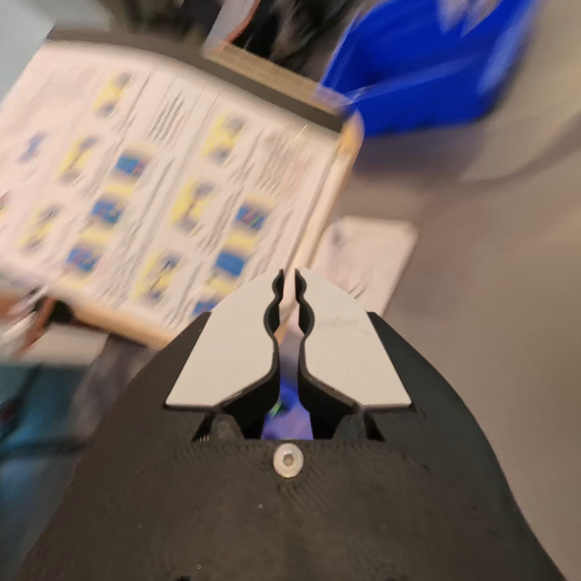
From where this photo was taken, how far away is the spot at pixel [415, 128]?
[a] 0.432m
[b] 0.245m
a
How far would I have to move to get from the spot at pixel [415, 128] to the spot at pixel [521, 237] in a straight line?
[a] 0.139m
[b] 0.037m
[c] 0.270m
[d] 0.072m
c
If I'm looking through this camera, how far away is the spot at pixel [521, 237]?
[a] 0.134m
[b] 0.430m
[c] 0.291m
[d] 0.197m
c
How far back from the lens is the spot at pixel [190, 314]?
[a] 0.387m
[b] 0.261m
b
Which one is closer to the lens, the spot at pixel [508, 377] or the spot at pixel [274, 17], in this image?
[a] the spot at pixel [274, 17]
[b] the spot at pixel [508, 377]
b
Range to the spot at pixel [259, 171]?
[a] 0.278m
[b] 0.150m
[c] 0.080m
[d] 0.517m
a
distance from the spot at pixel [190, 314] to the spot at pixel [259, 171]?
[a] 0.302m
[b] 0.177m
b
Based on this photo, what's the distance between the spot at pixel [67, 240] and the spot at pixel [508, 377]?
[a] 0.927m
[b] 0.492m
b
